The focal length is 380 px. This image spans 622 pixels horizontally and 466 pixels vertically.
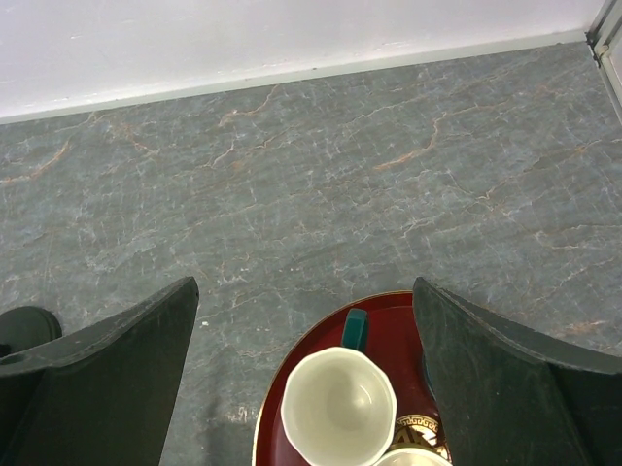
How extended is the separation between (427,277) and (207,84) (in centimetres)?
43.6

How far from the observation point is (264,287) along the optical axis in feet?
1.446

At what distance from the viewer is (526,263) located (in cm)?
40.0

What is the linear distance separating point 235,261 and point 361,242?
0.152 meters

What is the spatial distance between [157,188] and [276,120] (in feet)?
0.624

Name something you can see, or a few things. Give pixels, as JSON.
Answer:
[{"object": "red round tray", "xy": [276, 412]}]

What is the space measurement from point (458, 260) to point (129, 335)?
381 mm

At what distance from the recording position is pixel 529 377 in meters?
0.071

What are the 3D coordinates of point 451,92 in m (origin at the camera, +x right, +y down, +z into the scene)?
(0.189, -0.188, 0.503)

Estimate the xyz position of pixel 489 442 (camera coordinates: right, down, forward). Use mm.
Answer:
(42, 48, 87)

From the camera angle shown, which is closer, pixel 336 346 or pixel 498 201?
pixel 336 346

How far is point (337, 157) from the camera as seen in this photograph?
493 millimetres

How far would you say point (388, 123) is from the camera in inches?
19.69

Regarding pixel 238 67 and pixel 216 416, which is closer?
pixel 216 416

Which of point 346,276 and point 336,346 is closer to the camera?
point 336,346

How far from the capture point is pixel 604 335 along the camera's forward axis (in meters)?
0.361

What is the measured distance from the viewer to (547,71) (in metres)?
0.490

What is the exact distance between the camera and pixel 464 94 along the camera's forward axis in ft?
1.634
